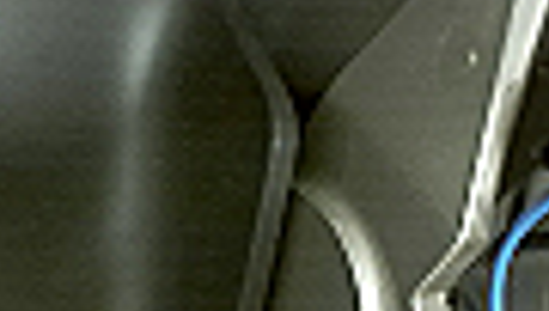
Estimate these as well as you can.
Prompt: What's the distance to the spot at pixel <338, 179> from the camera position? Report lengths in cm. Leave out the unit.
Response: 18.5

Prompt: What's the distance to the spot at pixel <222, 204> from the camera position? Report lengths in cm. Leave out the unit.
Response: 18.9

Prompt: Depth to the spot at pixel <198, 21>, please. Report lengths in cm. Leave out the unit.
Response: 19.8

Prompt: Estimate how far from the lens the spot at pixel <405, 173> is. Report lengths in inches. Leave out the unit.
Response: 6.7

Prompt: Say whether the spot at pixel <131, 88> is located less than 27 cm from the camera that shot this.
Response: Yes.

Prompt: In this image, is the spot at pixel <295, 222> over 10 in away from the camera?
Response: No.

